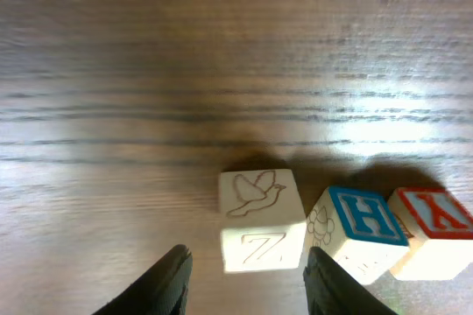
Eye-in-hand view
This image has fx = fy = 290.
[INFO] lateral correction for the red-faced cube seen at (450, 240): Right
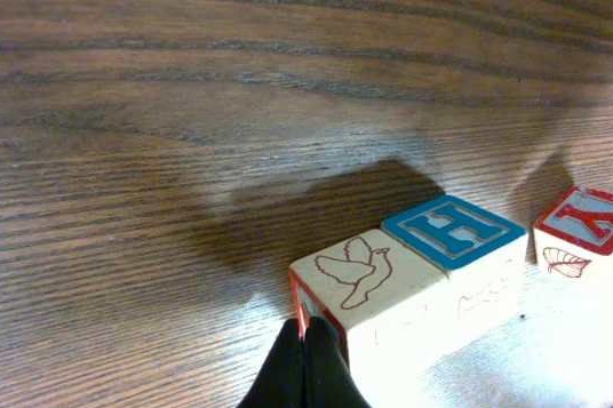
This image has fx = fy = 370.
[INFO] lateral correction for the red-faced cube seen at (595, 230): Right
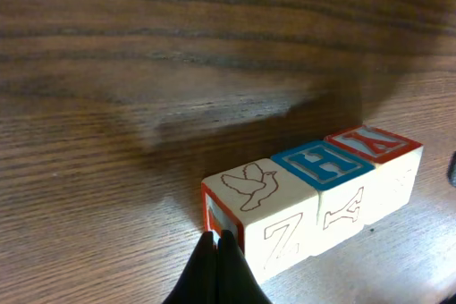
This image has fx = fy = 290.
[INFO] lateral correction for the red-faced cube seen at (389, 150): Right
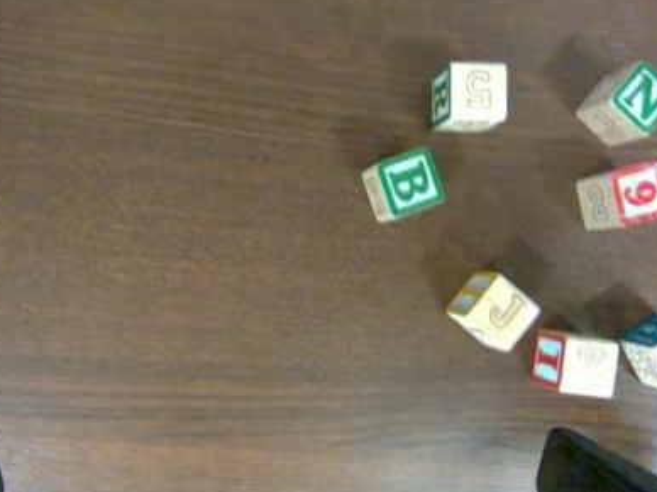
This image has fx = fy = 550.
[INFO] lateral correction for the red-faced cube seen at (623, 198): Right
